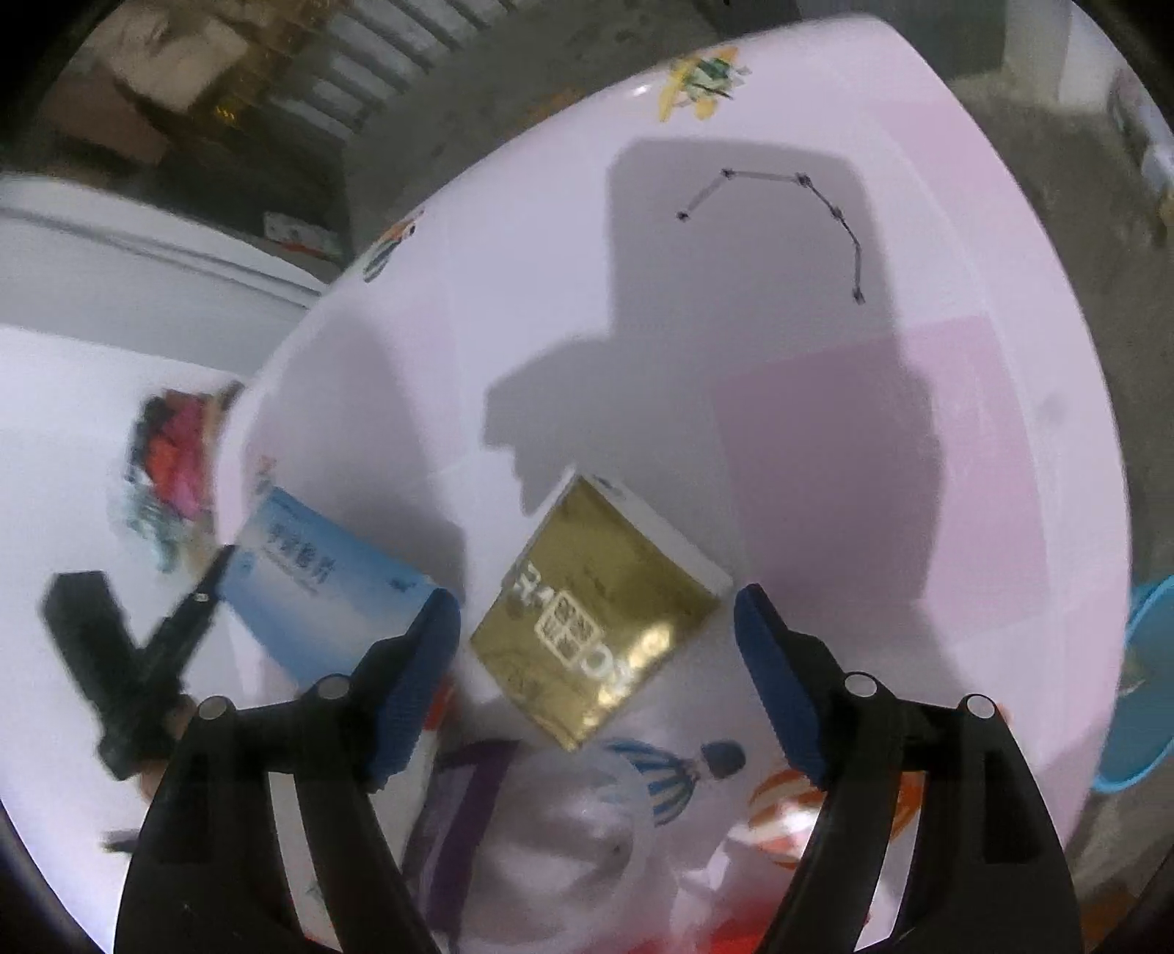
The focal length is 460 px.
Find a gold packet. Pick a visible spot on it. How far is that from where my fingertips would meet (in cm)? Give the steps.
Where the fingertips would meet: at (601, 611), depth ≈ 12.9 cm
Gold packet: at (605, 591), depth ≈ 10.2 cm
Forward = object depth - fingertip depth = 10.2 - 12.9 = -2.7 cm
Right of the fingertips ≈ 0.1 cm
Down from the fingertips ≈ -1.3 cm
Distance = sqrt(forward^2 + right^2 + down^2) = sqrt((-2.7)^2 + 0.1^2 + (-1.3)^2) = 3.0 cm
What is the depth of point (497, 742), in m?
0.128
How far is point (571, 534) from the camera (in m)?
0.108
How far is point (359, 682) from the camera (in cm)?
7.1
